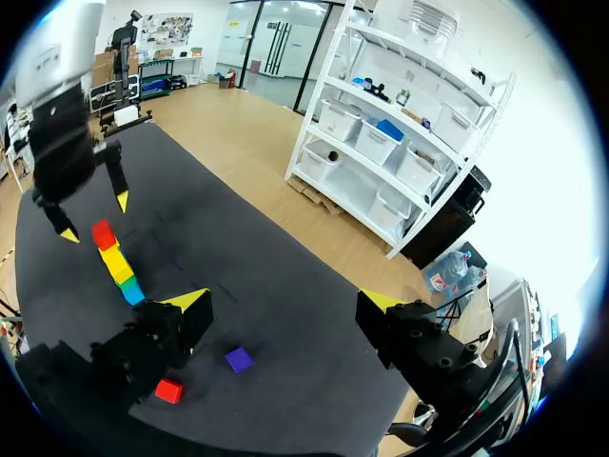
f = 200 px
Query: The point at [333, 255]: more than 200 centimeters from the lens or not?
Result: nope
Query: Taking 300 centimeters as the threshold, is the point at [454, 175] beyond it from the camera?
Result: nope
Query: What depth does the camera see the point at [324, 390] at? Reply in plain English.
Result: Around 23.9 centimeters.
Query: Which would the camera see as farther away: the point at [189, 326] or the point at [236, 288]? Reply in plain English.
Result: The point at [236, 288] is deeper.
